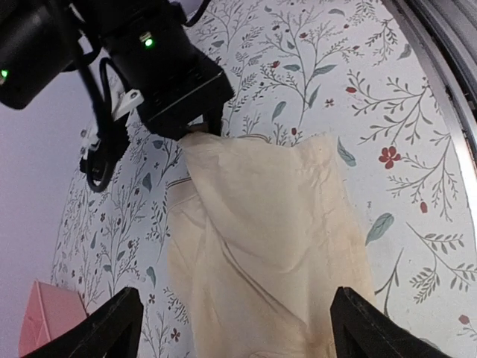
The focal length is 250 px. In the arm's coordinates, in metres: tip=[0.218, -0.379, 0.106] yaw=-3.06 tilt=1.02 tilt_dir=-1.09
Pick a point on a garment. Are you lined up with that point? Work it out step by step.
Garment: pixel (267, 240)
Spot straight below the gripper: (310, 295)
Offset right in the image ≈ -0.032 m
Offset up in the image ≈ 0.047 m
Image right, in the arm's axes = (cos(yaw), sin(yaw)) = (cos(-3.06), sin(-3.06)) = (-0.997, -0.082)
Image up, in the arm's axes = (-sin(yaw), cos(yaw)) = (0.082, -0.997)
Move = offset right × image right + offset up × image up = -0.032 × (-0.997, -0.082) + 0.047 × (0.082, -0.997) = (0.036, -0.044) m
Goal = tip + move = (0.218, -0.379) + (0.036, -0.044) = (0.254, -0.423) m
Length of the move = √(0.036² + (-0.044)²) = 0.057 m
Lined up (within 0.02 m)? 0.057 ≥ 0.02, so no
